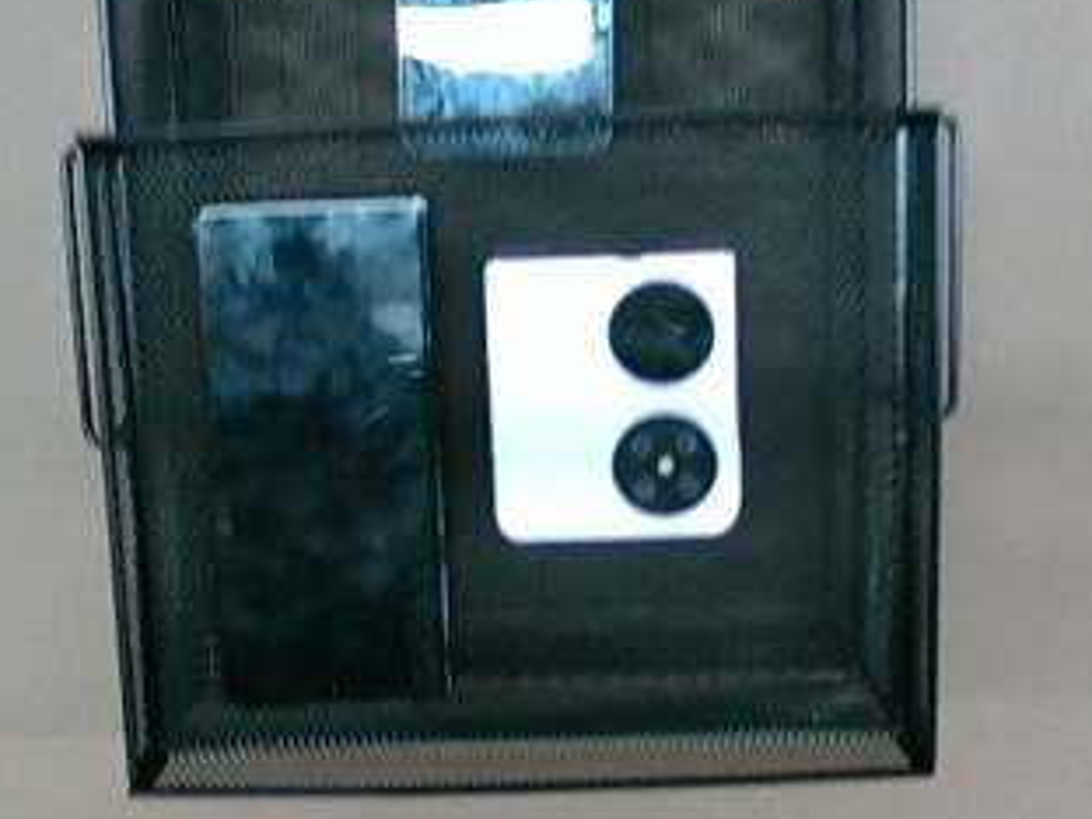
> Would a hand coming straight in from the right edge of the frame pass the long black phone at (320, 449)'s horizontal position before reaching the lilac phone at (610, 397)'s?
no
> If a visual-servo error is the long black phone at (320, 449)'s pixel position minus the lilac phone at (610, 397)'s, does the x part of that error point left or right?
left
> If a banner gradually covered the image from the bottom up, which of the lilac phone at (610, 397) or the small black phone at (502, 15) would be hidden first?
the lilac phone
